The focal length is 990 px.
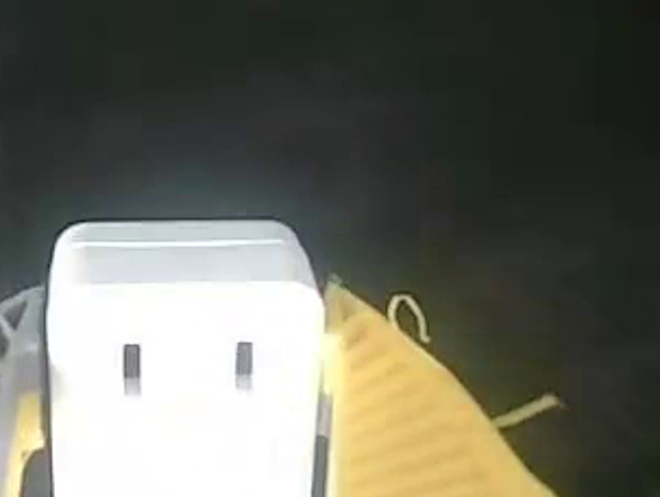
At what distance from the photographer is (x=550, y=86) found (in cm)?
12.7

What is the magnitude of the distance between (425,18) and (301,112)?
19 millimetres

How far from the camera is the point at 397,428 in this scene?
0.110m

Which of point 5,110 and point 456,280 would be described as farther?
point 456,280

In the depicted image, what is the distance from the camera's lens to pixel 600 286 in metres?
0.144

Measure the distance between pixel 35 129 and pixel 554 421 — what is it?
0.088m

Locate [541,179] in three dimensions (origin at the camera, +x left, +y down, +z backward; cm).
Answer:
(-2.7, -0.9, -13.4)

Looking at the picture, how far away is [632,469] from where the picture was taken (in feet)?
0.537

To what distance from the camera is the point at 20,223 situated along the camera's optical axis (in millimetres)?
125

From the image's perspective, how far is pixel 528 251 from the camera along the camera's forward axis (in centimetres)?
14.0

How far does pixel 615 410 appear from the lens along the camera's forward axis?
15.7cm

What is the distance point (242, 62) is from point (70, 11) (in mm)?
21

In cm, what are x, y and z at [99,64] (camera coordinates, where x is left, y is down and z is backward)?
(2.7, -2.2, -11.5)

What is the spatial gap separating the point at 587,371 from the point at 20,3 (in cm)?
9.5

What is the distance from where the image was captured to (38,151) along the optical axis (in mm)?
120

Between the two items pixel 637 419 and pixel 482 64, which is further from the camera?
pixel 637 419

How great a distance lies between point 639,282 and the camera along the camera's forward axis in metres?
0.145

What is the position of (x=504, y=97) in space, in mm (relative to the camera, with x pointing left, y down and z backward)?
(-21, -19, -127)

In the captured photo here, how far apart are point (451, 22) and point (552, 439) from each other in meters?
0.069

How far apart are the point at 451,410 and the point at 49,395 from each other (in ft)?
0.154

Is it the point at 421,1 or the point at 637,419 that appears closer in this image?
the point at 421,1
